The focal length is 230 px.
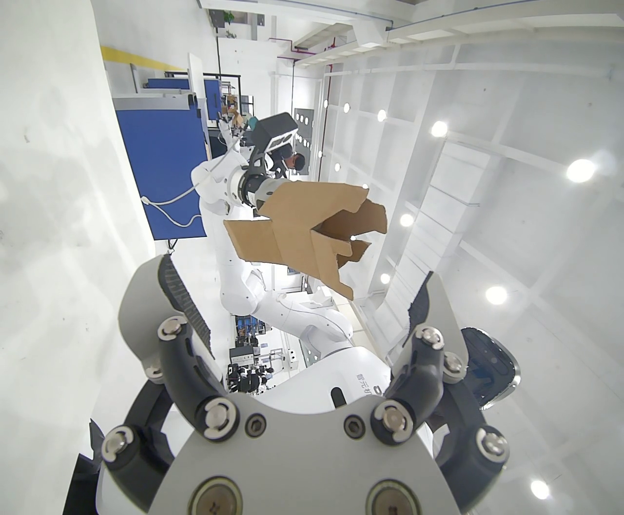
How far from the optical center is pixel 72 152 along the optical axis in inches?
13.55

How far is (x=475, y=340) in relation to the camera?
530 millimetres

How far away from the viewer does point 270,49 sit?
230.60 inches

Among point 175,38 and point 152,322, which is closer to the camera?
point 152,322

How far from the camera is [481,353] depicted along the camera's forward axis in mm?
511

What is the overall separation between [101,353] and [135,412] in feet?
1.449

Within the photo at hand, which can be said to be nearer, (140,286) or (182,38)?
(140,286)

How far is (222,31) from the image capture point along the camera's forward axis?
545.1cm

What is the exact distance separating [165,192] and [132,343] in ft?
4.037

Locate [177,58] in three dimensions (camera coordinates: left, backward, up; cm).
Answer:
(195.6, -339.0, 317.8)

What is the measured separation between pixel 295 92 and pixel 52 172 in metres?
7.869

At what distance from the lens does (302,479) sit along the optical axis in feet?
0.168

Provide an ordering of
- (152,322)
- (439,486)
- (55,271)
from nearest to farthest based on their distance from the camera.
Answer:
(439,486) → (152,322) → (55,271)

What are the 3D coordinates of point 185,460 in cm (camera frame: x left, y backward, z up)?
(2.9, -5.3, -4.7)

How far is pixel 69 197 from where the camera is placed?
33.6 centimetres

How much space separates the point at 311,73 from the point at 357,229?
8.109m

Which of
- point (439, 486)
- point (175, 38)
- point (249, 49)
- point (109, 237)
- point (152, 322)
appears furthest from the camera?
point (249, 49)

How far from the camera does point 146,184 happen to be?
105.0 centimetres

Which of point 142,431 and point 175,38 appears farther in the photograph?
point 175,38

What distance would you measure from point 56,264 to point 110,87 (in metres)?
2.228

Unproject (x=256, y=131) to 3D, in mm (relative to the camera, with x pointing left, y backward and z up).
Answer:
(64, -313, 180)

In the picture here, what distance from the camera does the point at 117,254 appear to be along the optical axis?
465 mm

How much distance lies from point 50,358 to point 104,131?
0.424 m
